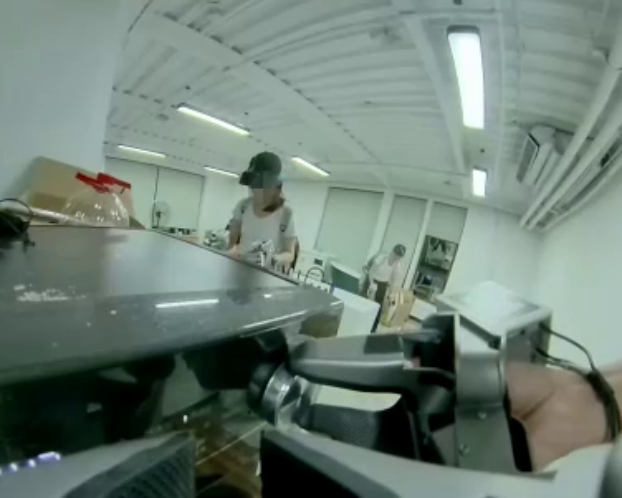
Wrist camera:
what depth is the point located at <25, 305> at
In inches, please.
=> Close to 2.9 in.
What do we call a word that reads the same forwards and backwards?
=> It is called a palindrome.
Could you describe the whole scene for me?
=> This is a bright white room with a ribbed ceiling, long lights and pipes, seen from a wrist or hand-held gripper camera. A dark glossy surface and the gripper's metal parts fill the foreground, with a hand at the right. Two people in dark caps are further back, one standing behind the dark surface and the other leaning over near some boxes.
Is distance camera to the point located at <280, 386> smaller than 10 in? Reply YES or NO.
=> YES
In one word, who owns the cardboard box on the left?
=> Unknown
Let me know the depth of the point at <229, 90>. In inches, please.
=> Close to 121.5 in.
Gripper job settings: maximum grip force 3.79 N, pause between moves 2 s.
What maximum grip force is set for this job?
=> 3.79 N
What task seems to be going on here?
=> Someone seems to be using a hand-held gripper around a dark, glossy object, though the exact task isn't clear.
